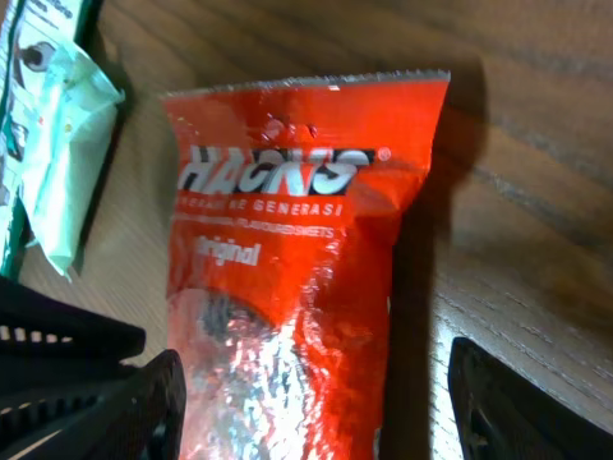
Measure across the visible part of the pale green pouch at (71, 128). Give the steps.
True size ~ 11.4 cm
Opposite edges: (37, 241), (92, 62)
Size in the image = sqrt((92 - 37)**2 + (241 - 62)**2) = 187 px
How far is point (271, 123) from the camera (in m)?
0.13
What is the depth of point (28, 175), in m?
0.26
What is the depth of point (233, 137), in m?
0.14
